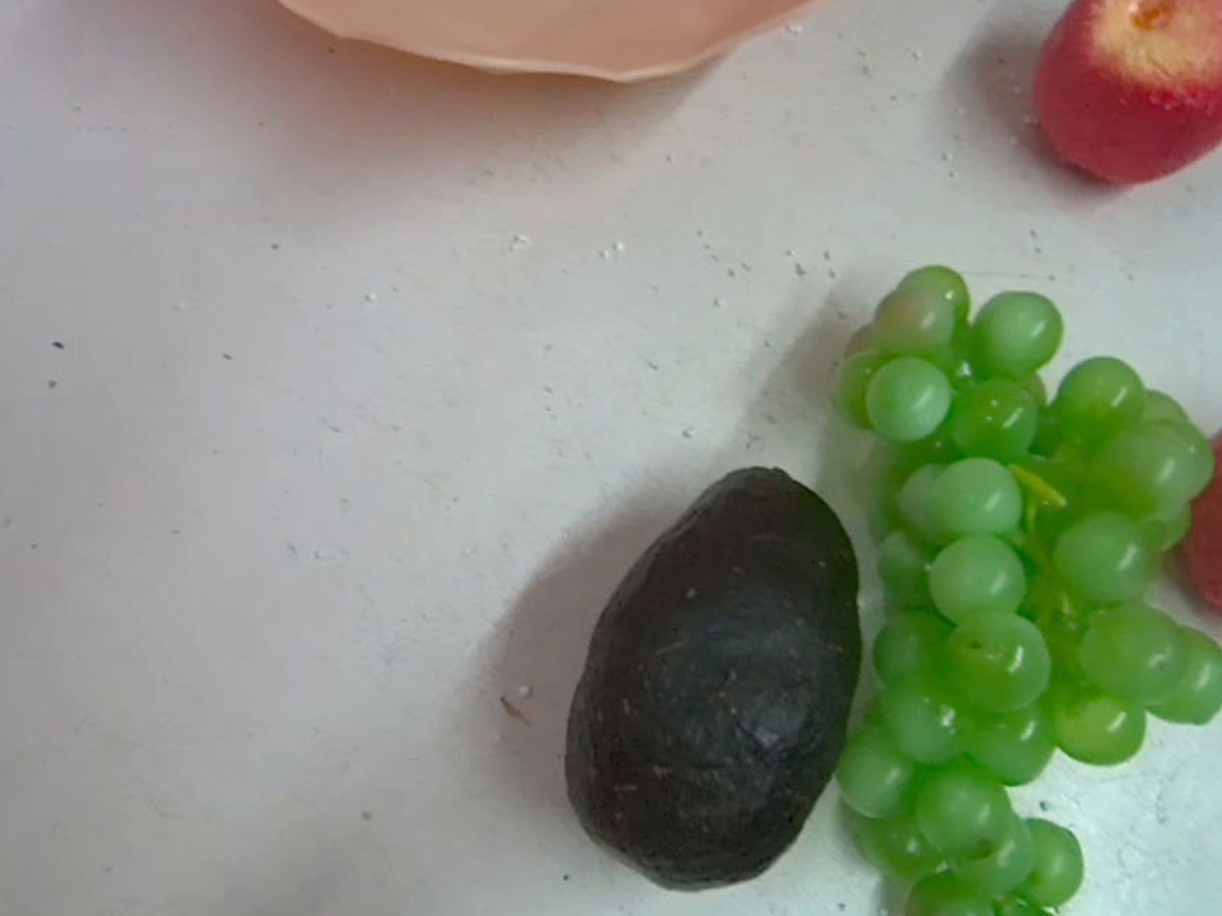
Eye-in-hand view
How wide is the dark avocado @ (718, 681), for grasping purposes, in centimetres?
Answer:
A gripper closing on the dark avocado @ (718, 681) needs an opening of about 5 cm.
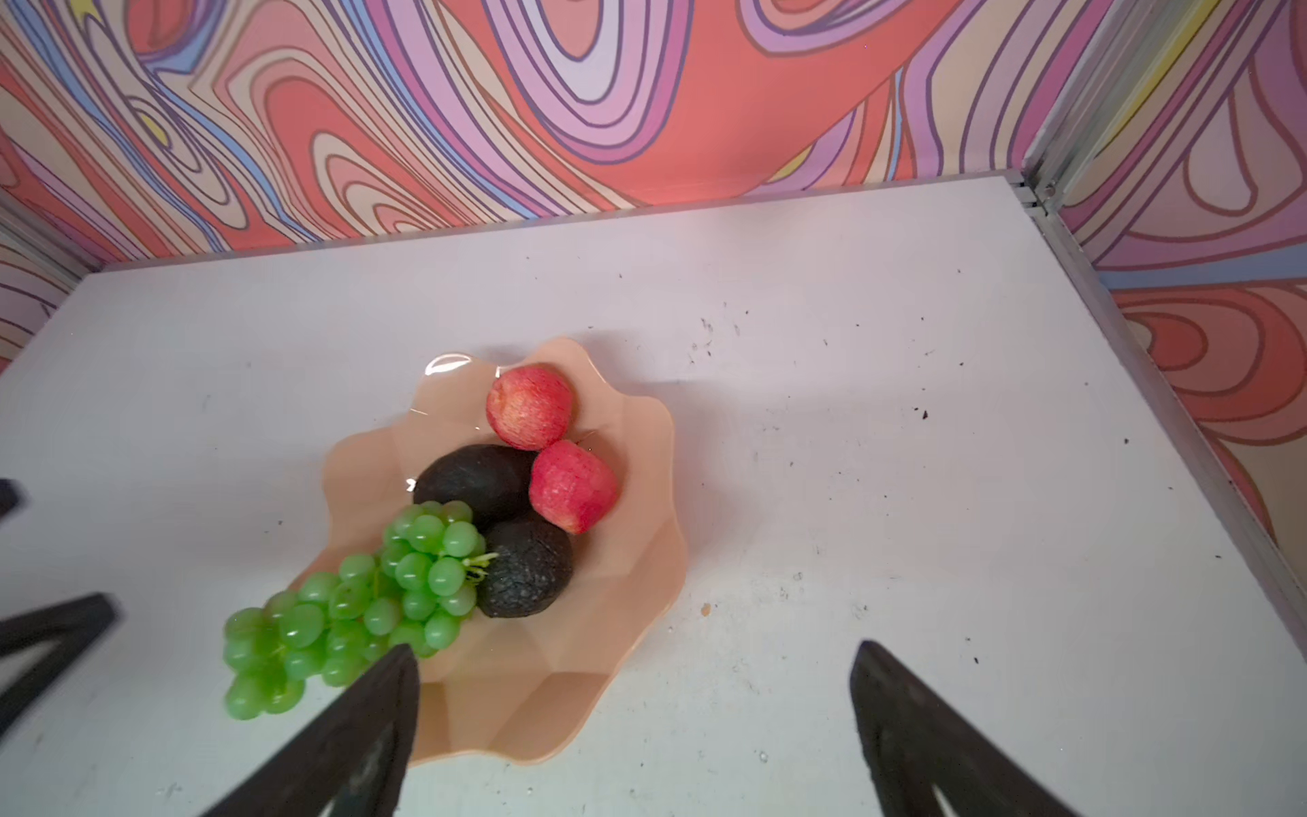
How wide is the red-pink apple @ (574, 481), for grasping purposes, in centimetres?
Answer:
A gripper closing on the red-pink apple @ (574, 481) needs an opening of about 6 cm.
